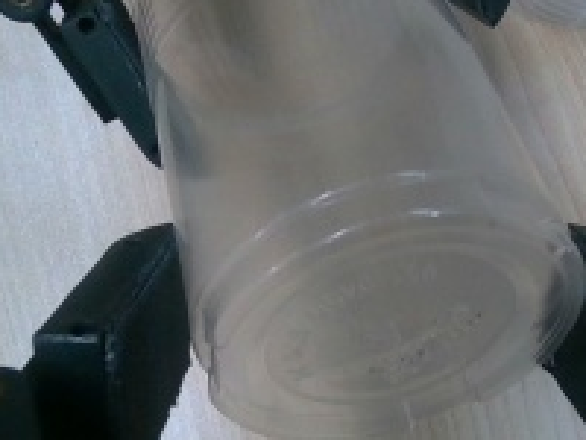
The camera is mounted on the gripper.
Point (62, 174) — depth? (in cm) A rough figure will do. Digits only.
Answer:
22
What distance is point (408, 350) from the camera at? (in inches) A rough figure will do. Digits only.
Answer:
3
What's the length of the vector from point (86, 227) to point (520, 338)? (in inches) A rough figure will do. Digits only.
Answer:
7
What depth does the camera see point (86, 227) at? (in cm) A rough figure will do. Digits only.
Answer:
22
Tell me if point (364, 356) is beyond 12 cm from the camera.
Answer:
Nope.
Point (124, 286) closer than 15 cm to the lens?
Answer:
Yep.
